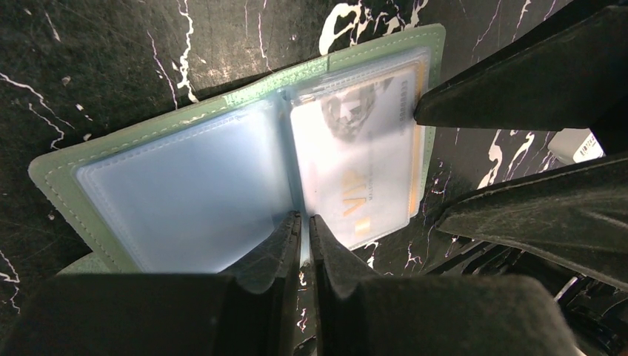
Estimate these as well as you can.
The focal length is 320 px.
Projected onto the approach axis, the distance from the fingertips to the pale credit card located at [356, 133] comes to 0.017 metres.
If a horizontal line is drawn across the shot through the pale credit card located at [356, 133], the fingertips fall below it.
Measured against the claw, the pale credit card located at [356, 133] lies right.
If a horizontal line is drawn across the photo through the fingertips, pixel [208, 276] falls below it.
